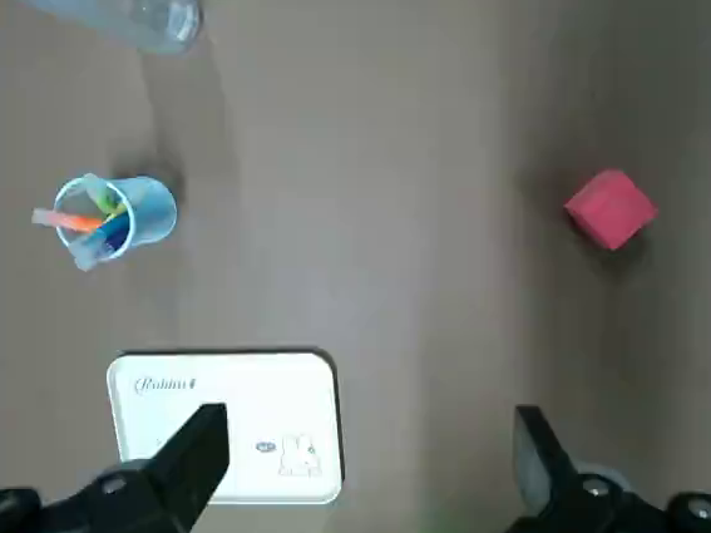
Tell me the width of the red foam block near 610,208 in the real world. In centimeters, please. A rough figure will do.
7 centimeters

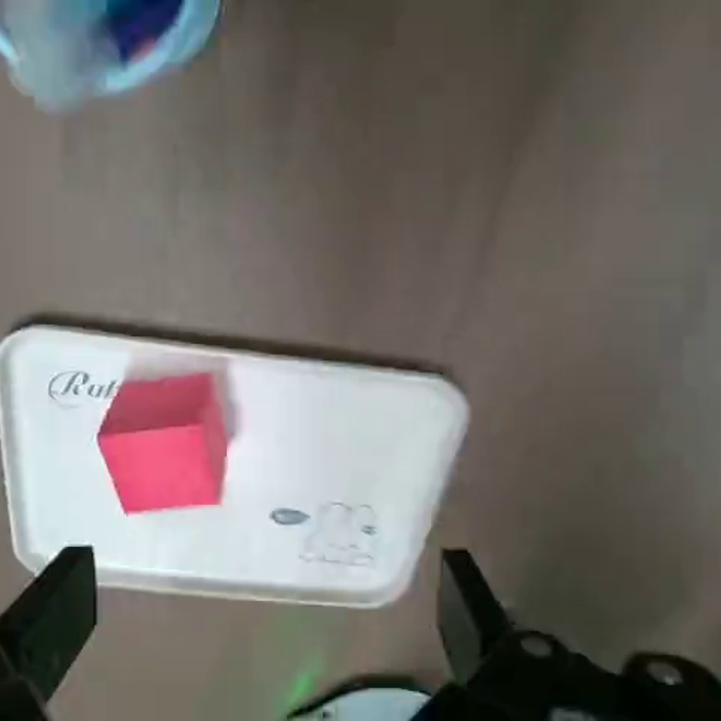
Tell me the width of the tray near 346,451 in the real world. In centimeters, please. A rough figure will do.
33 centimeters

